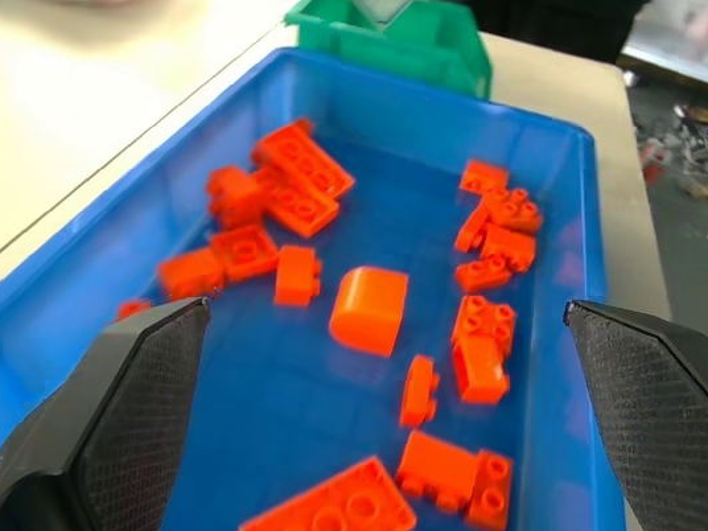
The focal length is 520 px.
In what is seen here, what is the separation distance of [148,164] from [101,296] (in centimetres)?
6.5

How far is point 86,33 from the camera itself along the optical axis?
0.469m

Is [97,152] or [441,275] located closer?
[441,275]

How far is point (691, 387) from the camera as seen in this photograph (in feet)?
0.222

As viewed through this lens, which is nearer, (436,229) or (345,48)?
(436,229)

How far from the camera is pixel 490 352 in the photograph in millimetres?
246

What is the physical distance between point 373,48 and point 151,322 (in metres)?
0.346

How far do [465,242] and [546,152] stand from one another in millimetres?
102

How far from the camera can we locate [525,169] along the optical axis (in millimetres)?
368

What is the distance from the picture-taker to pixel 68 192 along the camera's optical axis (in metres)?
0.304

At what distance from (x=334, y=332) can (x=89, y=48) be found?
1.223ft

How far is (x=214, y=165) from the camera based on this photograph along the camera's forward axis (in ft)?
0.978

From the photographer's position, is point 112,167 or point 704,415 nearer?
point 704,415

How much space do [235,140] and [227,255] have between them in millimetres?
85

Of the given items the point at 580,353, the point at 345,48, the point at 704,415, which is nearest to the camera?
the point at 704,415

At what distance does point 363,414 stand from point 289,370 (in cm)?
4.0

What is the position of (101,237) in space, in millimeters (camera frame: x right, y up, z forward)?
(-107, 12, 217)

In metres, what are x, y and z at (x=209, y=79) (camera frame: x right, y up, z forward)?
(-0.122, 0.157, 0.437)

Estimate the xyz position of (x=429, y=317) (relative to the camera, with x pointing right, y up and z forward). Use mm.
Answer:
(40, -28, 274)

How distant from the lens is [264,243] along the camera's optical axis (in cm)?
27.9

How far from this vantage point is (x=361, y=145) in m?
0.386

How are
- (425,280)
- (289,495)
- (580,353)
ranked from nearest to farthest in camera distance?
(580,353) → (289,495) → (425,280)

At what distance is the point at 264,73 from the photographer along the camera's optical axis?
339 mm
